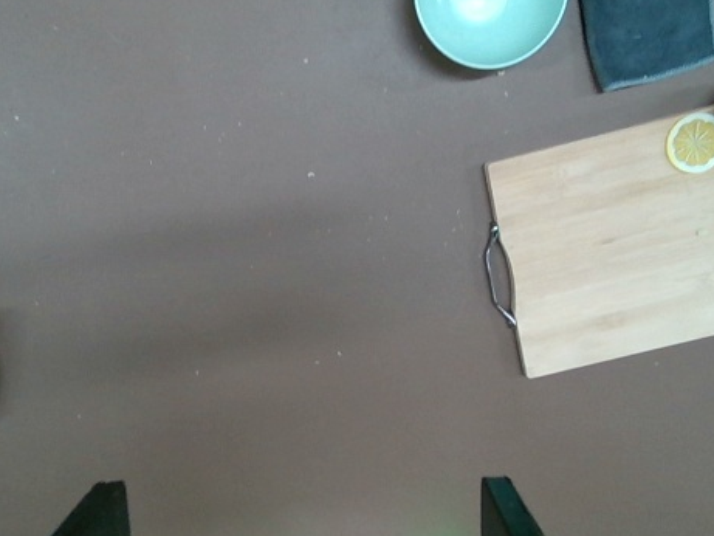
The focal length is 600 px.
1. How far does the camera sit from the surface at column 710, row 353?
659 mm
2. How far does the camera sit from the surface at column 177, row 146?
586 mm
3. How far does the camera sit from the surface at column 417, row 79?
576 mm
